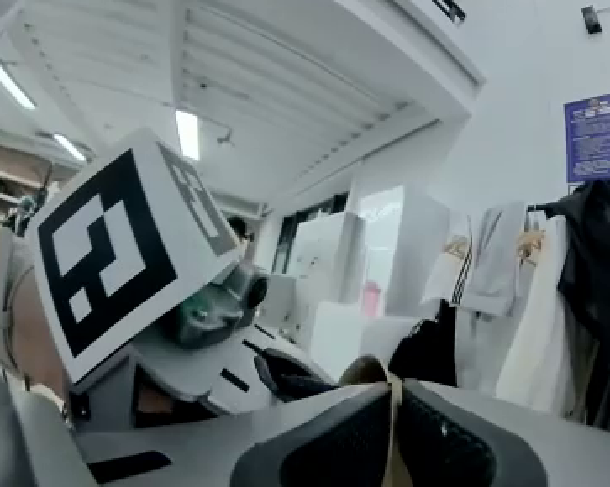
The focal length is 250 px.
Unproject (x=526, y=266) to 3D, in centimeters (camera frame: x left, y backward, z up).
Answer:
(-67.4, -58.0, -6.5)

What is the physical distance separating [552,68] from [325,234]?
1.715 meters

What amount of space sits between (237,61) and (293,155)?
151.6 cm

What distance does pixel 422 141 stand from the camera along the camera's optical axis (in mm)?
1680

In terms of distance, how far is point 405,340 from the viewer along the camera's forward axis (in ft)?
3.124

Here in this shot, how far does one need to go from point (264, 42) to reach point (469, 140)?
1.584 meters

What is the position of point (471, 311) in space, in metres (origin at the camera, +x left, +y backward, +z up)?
(-0.566, -0.731, -0.242)

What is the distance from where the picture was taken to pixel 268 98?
2298 mm

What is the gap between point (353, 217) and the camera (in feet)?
5.127

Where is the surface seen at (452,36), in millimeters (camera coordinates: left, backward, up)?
(-767, -1119, 1295)

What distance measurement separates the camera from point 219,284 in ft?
0.421

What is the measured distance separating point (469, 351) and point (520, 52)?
1.816m

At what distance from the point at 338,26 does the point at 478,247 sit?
1297mm

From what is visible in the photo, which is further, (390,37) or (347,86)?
(347,86)

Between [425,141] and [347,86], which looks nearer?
[425,141]

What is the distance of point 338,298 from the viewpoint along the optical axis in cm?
151.2

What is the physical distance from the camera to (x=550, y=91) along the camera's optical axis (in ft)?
2.556

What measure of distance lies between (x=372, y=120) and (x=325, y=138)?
66.8cm

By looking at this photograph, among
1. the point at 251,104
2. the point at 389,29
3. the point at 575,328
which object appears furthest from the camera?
the point at 251,104

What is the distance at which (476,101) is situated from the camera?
126.6cm

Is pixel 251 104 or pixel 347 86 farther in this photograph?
pixel 251 104

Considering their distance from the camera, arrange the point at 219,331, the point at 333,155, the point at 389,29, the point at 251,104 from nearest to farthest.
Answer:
the point at 219,331 < the point at 389,29 < the point at 251,104 < the point at 333,155

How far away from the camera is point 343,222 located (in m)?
1.538
